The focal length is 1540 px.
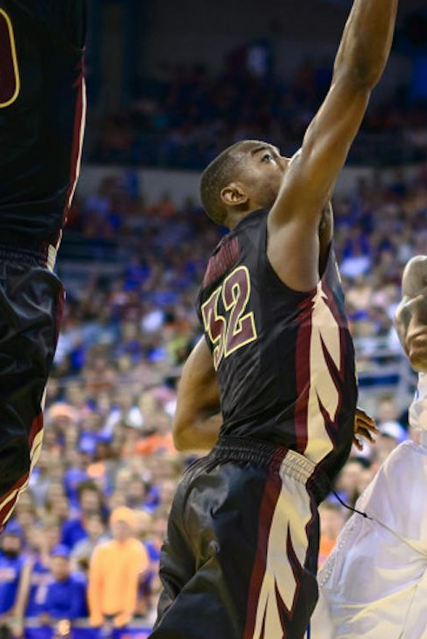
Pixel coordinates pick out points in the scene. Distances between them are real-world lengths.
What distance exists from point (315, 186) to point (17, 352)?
39.4 inches

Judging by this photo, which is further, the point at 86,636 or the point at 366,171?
the point at 366,171

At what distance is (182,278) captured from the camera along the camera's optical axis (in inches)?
944

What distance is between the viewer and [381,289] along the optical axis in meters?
19.5

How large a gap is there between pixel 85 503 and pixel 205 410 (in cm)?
786

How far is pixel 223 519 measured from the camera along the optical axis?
4.44m

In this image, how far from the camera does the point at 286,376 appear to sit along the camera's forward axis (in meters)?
4.64

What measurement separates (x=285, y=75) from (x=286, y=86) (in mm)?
630

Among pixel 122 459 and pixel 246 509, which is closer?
pixel 246 509

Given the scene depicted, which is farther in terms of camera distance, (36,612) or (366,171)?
(366,171)

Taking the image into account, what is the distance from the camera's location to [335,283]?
4.92 meters

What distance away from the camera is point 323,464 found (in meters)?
4.69

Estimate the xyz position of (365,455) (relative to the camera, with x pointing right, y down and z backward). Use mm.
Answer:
(1322, 1182, -13285)

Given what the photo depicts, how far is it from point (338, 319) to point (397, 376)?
13.8 metres

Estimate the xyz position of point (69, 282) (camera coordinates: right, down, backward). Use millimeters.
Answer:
(-2471, -633, -26429)

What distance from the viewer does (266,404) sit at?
4.64m

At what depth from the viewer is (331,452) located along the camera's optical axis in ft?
15.4

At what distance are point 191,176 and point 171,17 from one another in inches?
191

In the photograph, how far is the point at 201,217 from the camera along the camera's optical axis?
87.5ft

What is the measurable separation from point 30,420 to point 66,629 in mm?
7349

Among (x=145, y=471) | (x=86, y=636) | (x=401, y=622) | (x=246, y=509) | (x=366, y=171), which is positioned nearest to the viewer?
(x=246, y=509)

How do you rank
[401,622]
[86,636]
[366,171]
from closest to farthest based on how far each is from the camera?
[401,622]
[86,636]
[366,171]

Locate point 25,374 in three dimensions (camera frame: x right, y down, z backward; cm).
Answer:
(-52, 15, -429)
